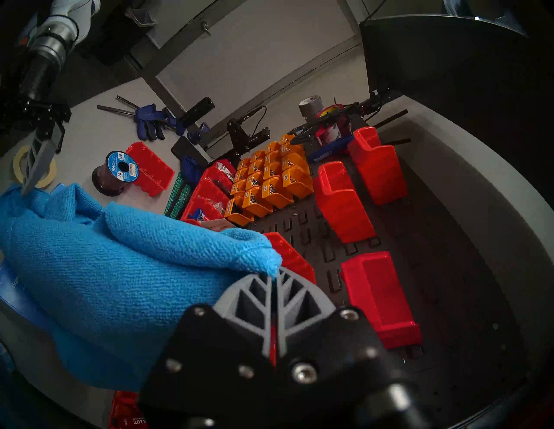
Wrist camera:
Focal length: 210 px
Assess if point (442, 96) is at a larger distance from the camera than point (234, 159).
No
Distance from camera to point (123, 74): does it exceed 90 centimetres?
Yes
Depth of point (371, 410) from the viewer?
I'd estimate 3.7 centimetres.
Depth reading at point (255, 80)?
Depth: 214.7 centimetres.
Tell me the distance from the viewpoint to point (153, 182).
About 62.2 centimetres.
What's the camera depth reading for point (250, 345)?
Approximately 6.0 centimetres.
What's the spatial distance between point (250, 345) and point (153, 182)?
roughly 68.1 centimetres
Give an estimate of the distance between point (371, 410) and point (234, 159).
Approximately 98.3 centimetres.
